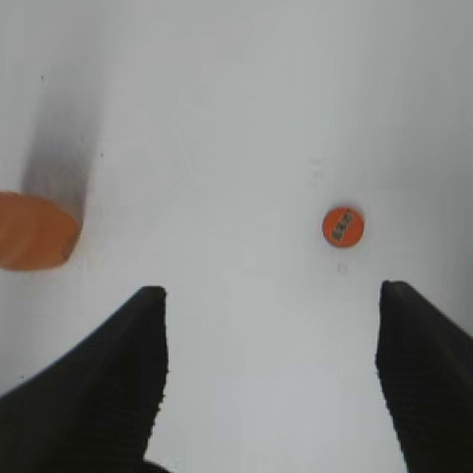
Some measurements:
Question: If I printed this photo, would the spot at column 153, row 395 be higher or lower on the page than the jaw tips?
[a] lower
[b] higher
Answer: a

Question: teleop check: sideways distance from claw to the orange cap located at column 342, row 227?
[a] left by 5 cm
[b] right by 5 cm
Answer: b

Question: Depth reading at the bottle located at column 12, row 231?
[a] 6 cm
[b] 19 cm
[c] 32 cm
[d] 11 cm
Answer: c

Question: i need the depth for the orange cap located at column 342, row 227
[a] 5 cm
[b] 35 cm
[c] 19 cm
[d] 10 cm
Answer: b

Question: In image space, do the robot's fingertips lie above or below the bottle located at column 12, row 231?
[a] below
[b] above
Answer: a

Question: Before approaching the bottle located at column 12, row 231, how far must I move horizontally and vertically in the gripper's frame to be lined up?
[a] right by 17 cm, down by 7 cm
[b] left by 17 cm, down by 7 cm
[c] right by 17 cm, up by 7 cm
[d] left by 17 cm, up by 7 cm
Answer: b

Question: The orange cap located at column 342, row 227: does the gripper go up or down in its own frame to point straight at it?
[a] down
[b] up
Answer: a

